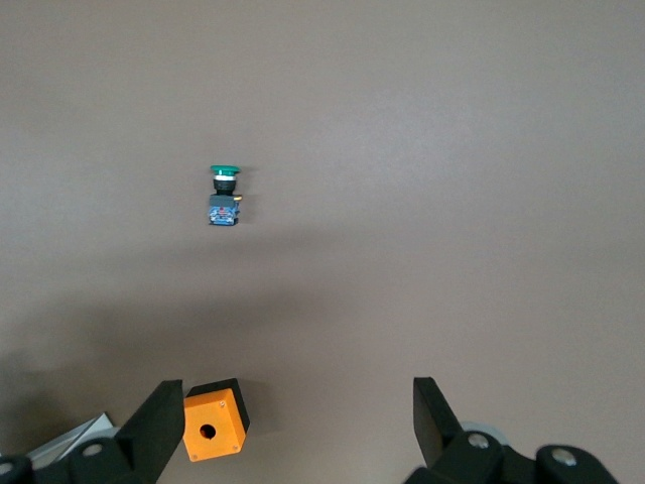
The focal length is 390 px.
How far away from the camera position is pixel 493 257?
0.543 meters

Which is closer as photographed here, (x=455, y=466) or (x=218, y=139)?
(x=455, y=466)

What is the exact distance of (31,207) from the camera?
54.7 centimetres

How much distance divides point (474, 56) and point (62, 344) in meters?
0.708

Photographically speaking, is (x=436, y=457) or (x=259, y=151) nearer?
(x=436, y=457)

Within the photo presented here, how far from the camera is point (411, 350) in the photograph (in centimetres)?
56.6

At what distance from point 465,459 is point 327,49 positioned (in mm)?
511

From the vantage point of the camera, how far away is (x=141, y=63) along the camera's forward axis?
514 millimetres

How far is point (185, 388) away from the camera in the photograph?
1.911 feet

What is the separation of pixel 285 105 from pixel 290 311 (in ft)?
0.931

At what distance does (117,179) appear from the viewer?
53.8 centimetres

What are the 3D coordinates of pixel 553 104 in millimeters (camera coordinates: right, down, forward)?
(301, -183, 509)

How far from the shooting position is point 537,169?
0.522 metres

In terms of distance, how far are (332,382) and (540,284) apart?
330 mm

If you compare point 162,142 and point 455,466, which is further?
point 162,142

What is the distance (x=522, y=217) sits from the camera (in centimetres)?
53.3

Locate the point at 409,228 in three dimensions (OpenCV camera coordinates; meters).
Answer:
(0.117, -0.021, 0.539)

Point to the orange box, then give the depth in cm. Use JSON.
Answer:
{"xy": [213, 418], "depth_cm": 51.9}
